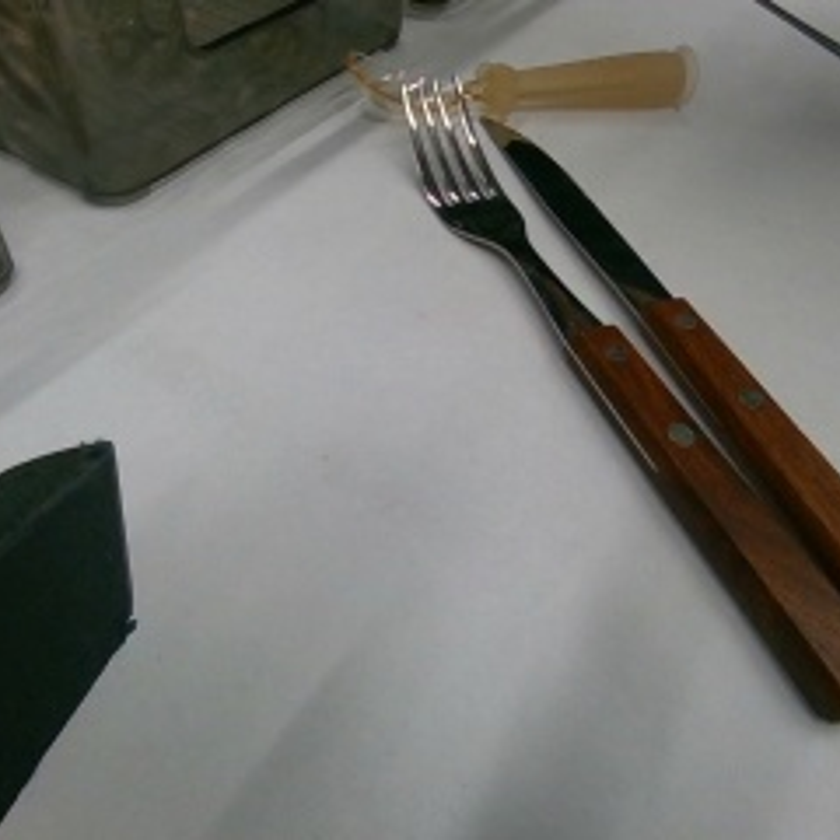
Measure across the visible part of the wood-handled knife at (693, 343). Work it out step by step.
Physical size ≈ 1.4 cm
Edge pixels: (668, 363), (713, 329)
Size in pixels = √((713 - 668)² + (363 - 329)²) = 56 px
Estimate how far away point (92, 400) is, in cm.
16.6
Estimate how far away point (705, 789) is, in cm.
12.5
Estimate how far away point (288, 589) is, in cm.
14.1
